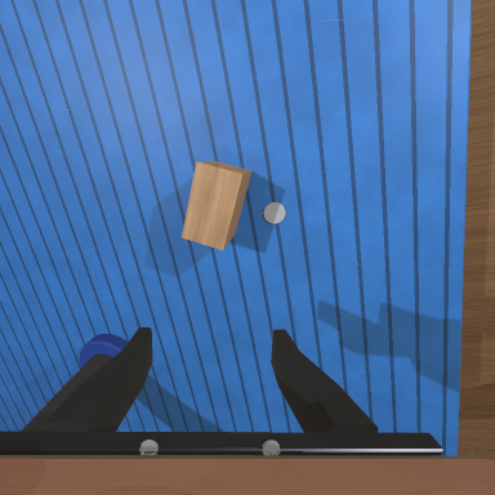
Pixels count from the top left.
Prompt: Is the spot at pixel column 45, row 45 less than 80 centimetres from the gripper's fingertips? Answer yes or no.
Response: Yes.

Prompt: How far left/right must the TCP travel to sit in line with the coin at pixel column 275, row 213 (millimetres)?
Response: right 64

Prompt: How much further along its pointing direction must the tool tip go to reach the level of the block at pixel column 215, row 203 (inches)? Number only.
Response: 4.5

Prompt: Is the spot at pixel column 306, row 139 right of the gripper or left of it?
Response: right

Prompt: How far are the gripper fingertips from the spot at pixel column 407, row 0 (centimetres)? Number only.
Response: 29.6

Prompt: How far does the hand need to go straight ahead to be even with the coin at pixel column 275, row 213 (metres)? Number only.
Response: 0.160

